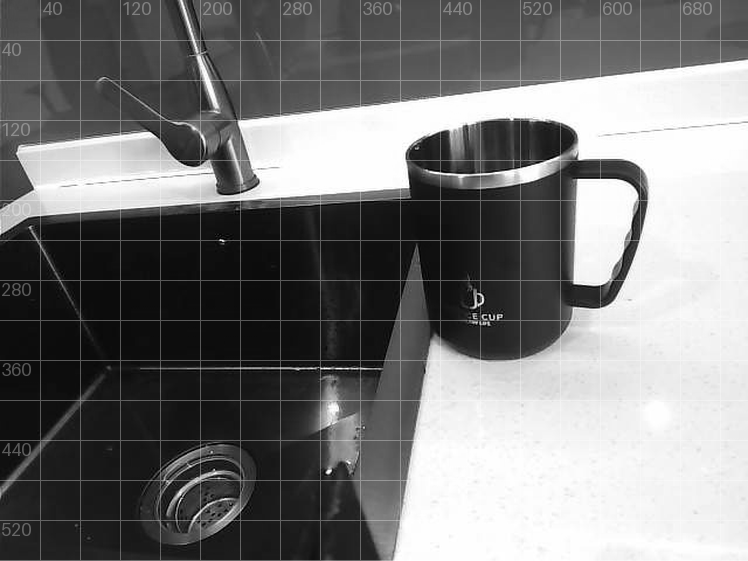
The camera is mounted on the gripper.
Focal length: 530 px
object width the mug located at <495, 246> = 111 millimeters
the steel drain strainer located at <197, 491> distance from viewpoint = 452 millimeters
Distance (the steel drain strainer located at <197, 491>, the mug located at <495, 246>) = 348 millimeters
